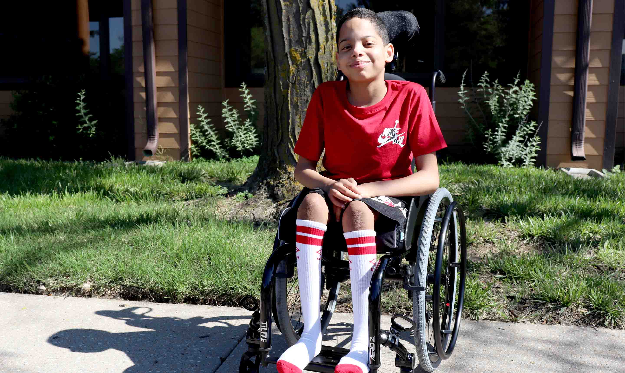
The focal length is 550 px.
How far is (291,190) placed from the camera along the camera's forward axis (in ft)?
14.2

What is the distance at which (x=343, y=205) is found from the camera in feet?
6.66

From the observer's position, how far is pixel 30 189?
5246 mm

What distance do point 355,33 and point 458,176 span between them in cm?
322

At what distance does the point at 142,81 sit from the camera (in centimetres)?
719

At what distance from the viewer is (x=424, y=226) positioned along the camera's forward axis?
2.03 metres

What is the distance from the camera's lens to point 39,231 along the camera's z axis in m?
3.86

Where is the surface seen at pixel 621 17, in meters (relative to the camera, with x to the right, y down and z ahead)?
(3.35, -1.84, 6.00)

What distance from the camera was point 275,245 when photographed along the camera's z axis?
2.18 meters

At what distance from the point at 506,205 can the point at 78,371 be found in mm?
3105

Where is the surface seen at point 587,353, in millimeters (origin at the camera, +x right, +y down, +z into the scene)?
(1170, 712, 2352)

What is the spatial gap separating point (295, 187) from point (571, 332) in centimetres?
232

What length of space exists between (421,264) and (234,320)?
1165 millimetres

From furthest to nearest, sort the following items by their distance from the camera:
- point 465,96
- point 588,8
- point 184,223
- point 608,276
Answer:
point 465,96
point 588,8
point 184,223
point 608,276

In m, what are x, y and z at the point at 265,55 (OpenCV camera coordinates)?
(-0.37, -1.03, 4.35)

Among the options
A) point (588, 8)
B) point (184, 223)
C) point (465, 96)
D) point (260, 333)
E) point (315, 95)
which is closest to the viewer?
point (260, 333)

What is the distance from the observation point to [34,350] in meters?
2.41

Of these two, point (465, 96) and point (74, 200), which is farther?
point (465, 96)

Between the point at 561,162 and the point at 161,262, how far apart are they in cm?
497

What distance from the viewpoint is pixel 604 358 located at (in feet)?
7.55

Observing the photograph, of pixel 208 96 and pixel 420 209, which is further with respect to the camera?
pixel 208 96

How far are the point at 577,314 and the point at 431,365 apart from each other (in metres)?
1.05

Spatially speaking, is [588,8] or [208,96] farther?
[208,96]
